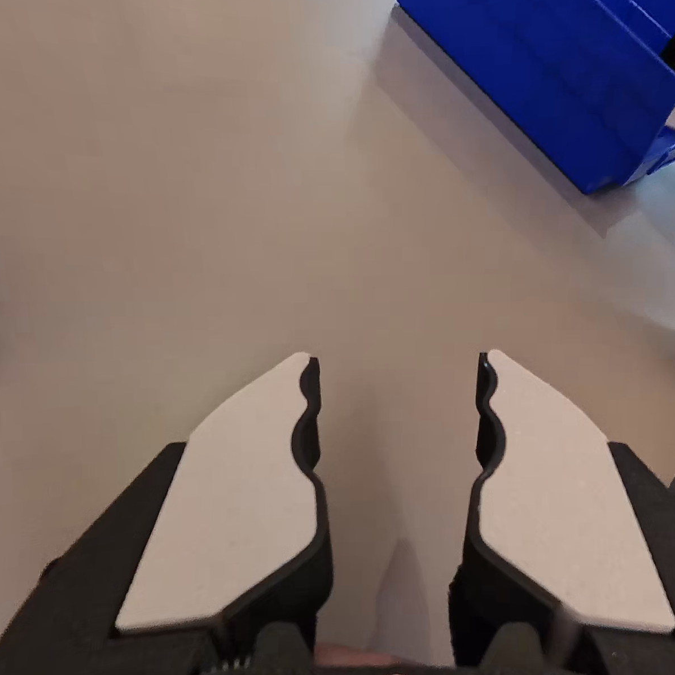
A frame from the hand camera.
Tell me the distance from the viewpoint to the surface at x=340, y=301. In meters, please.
0.245 m.
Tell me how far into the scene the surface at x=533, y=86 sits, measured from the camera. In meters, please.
It's about 0.388 m away.
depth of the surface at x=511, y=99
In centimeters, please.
I'd estimate 40.8 cm.
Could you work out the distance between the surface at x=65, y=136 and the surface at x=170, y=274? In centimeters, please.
Estimated: 9.1 cm.
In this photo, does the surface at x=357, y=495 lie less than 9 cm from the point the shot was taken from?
no
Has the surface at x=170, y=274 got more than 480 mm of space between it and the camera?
no
